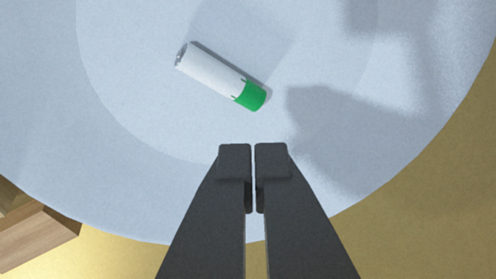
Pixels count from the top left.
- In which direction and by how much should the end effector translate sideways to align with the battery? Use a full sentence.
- Measured sideways from the fingers, the position of the battery is 0.6 in left.
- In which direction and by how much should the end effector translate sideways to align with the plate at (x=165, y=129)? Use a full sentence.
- Measured sideways from the fingers, the position of the plate is 2.0 in left.
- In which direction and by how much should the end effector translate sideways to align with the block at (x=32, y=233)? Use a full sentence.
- Measured sideways from the fingers, the position of the block at (x=32, y=233) is 5.3 in left.
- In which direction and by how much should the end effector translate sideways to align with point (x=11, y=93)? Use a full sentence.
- Measured sideways from the fingers, the position of point (x=11, y=93) is 4.4 in left.
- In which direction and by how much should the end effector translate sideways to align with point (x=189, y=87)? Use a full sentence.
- Measured sideways from the fingers, the position of point (x=189, y=87) is 1.3 in left.
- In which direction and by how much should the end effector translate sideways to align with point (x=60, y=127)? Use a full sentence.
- Measured sideways from the fingers, the position of point (x=60, y=127) is 3.9 in left.
